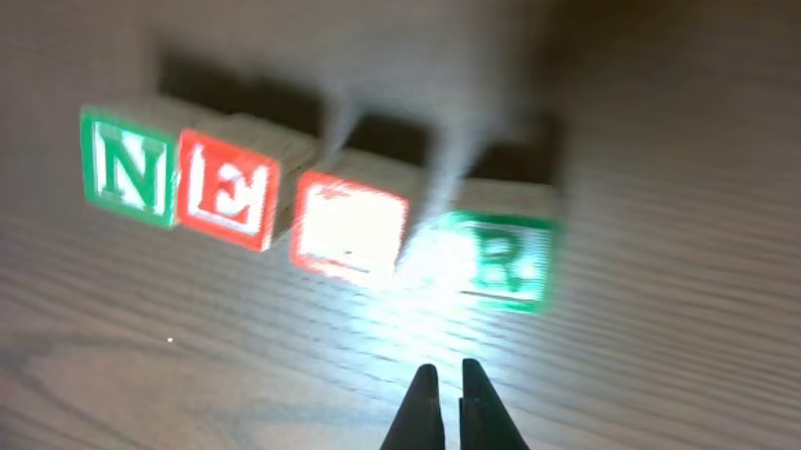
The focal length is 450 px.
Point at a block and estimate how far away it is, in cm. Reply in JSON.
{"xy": [246, 156], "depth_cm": 12.4}
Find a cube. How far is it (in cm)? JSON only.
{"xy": [354, 198], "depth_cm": 12.4}
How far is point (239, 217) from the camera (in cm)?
13.1
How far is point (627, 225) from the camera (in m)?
0.145
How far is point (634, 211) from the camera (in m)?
0.144
